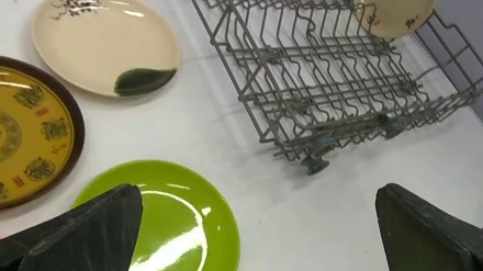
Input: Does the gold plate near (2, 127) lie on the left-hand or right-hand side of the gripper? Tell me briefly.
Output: Easy: left.
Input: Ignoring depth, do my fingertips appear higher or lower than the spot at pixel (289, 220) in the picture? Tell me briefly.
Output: In the picture, the fingertips appear higher than the spot at pixel (289, 220).
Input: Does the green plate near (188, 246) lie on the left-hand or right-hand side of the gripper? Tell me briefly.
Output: Easy: left.
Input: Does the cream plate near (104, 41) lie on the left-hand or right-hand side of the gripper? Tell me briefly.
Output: Easy: left.
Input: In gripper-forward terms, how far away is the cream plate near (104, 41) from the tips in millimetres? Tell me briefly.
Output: 291 millimeters more.
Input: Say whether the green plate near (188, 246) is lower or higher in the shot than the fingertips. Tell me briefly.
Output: In the shot, the green plate near (188, 246) appears lower than the fingertips.
